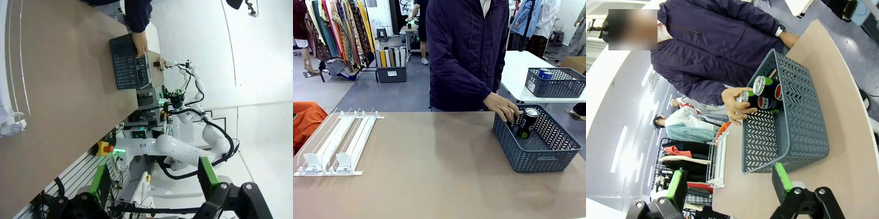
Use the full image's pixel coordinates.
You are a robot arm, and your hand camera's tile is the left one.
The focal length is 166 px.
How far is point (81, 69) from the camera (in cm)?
57.1
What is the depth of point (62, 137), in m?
0.46
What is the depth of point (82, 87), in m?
0.57
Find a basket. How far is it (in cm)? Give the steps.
Pixel: (120, 64)
Endpoints: (125, 34), (135, 89)
Apparent size = sqrt((135 - 125)^2 + (89 - 34)^2) = 56 px
Real size: about 28.1 cm
Depth = focal length * real size / apparent size = 166 * 28.1 / 56 = 83.3 cm
